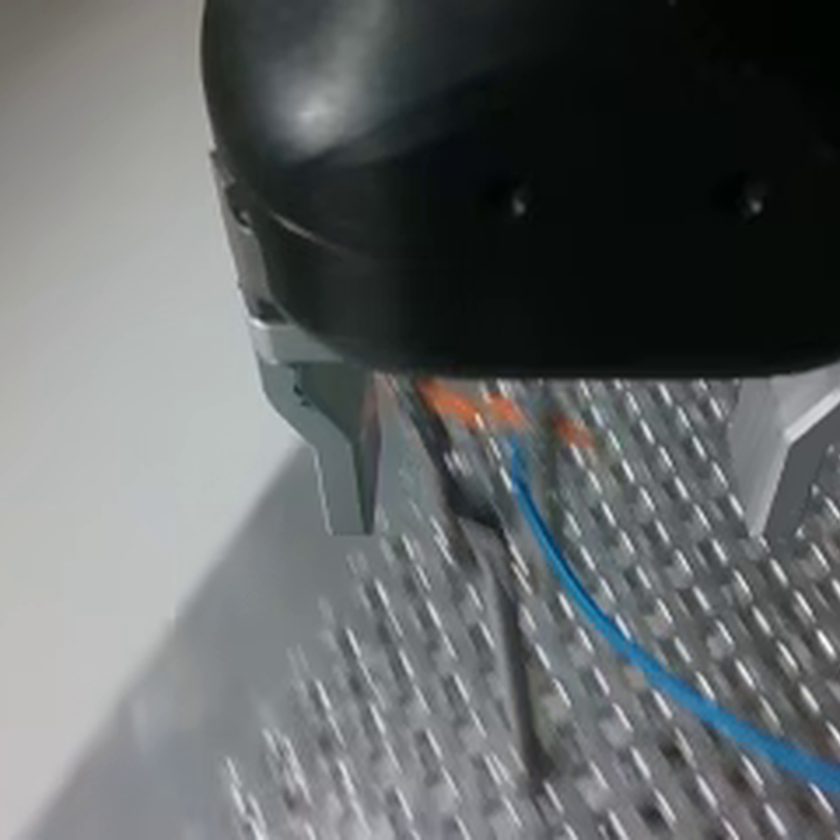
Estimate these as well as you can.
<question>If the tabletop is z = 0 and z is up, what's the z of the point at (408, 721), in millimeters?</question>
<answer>Its height is 0 mm.</answer>
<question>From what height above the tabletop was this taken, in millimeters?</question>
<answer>It's 316 mm up.</answer>
